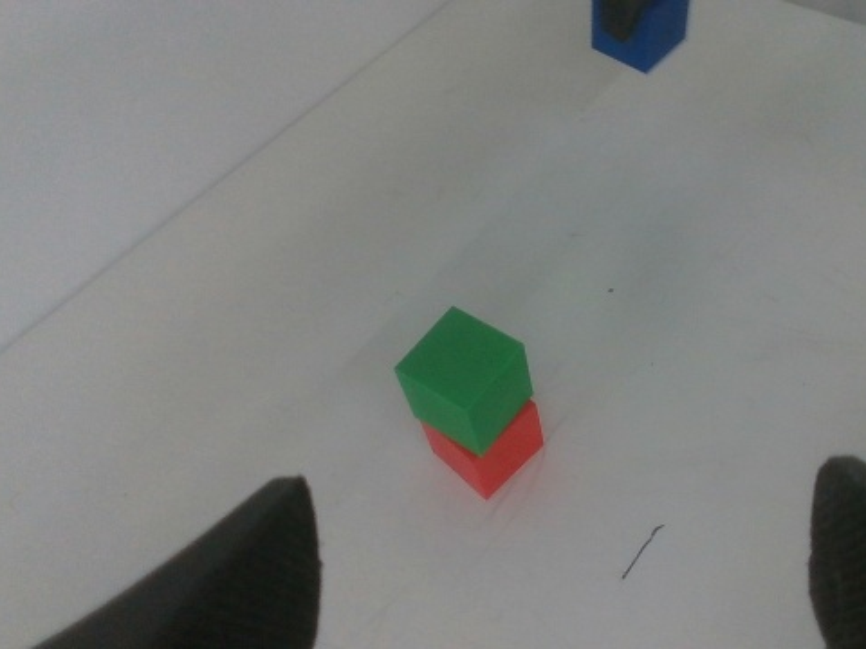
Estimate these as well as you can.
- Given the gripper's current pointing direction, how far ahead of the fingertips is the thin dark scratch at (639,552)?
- 0.291 m
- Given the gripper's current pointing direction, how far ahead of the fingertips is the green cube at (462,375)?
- 0.282 m
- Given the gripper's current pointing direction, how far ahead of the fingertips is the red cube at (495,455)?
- 0.310 m
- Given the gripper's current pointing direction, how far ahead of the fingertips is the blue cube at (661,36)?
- 0.411 m
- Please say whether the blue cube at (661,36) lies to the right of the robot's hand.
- Yes
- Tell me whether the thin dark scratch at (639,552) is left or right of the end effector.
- Right
